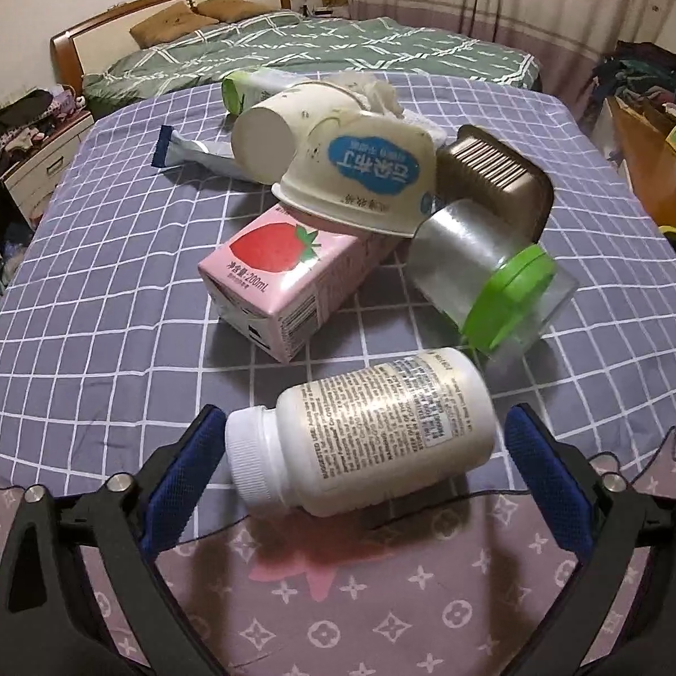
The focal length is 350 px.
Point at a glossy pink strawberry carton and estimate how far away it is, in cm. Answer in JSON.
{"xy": [286, 277], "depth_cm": 13.4}
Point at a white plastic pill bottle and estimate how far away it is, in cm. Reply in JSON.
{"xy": [365, 431], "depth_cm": 9.5}
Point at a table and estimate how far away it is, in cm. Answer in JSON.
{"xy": [84, 294], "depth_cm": 17.7}
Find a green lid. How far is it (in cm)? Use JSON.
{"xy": [509, 300], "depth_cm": 12.9}
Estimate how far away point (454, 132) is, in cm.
30.1
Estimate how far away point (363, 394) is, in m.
0.102
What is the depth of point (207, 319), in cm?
16.8
